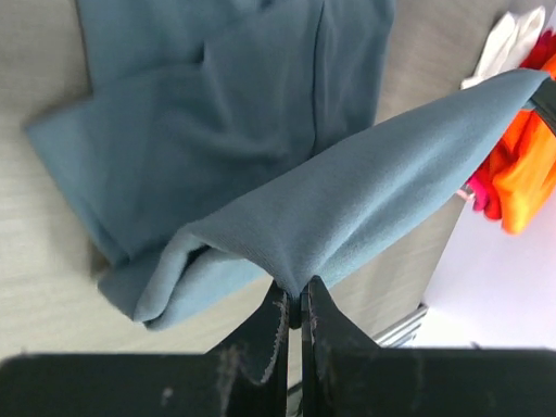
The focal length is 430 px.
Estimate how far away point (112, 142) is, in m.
0.22
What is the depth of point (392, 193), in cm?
18.9
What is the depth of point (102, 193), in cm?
22.5
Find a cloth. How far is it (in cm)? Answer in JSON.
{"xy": [514, 35], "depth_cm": 50.1}
